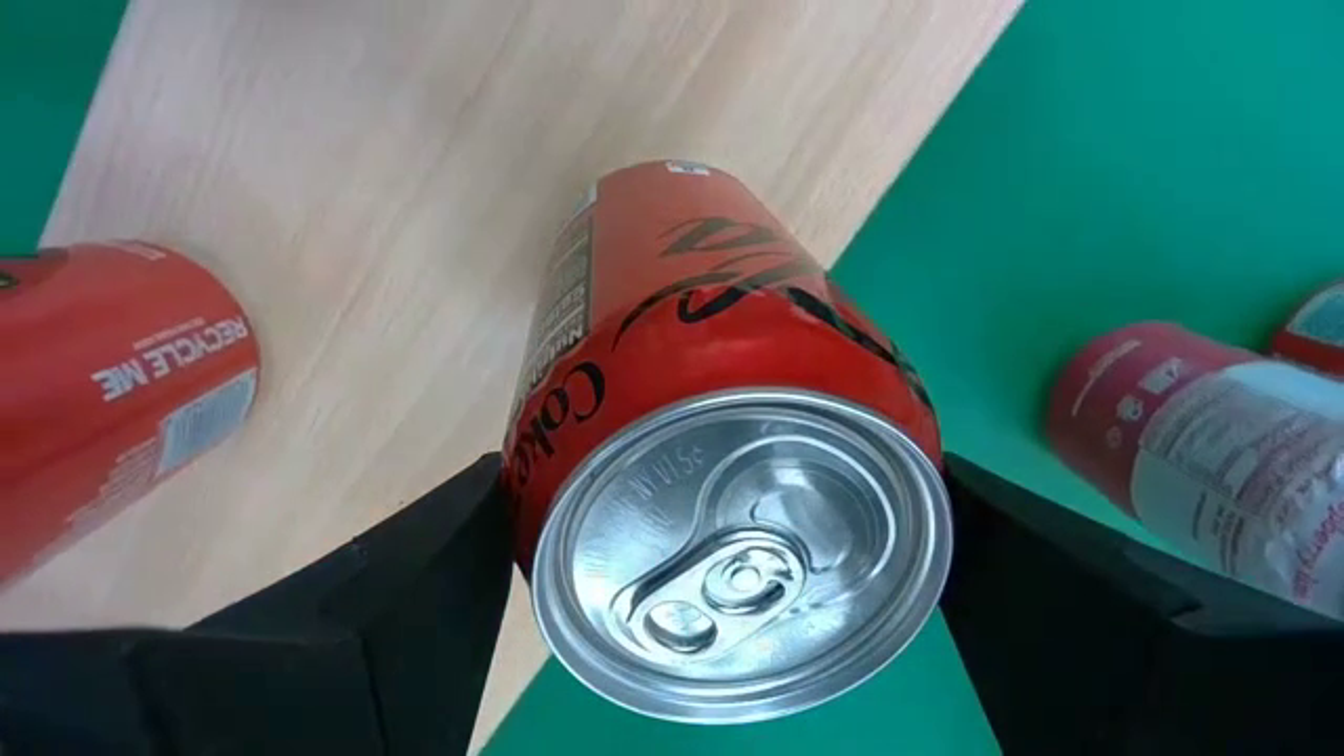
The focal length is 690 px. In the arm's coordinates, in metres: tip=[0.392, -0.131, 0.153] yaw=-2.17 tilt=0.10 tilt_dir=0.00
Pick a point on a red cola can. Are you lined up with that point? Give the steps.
Red cola can: at (733, 523)
Where the gripper would land: (733, 493)
Gap right in the image ≈ -0.001 m
Gap up in the image ≈ 0.004 m
Image right, in the arm's axes = (cos(yaw), sin(yaw)) = (cos(-2.17), sin(-2.17)) = (-0.564, -0.826)
Image up, in the arm's axes = (-sin(yaw), cos(yaw)) = (0.826, -0.564)
Move = gap right × image right + gap up × image up = -0.001 × (-0.564, -0.826) + 0.004 × (0.826, -0.564) = (0.004, -0.001) m
New position = tip + move = (0.392, -0.131) + (0.004, -0.001) = (0.396, -0.132) m
Distance to move = √(0.004² + (-0.001)²) = 0.004 m
Lined up (within 0.02 m)? 0.004 < 0.02, so yes
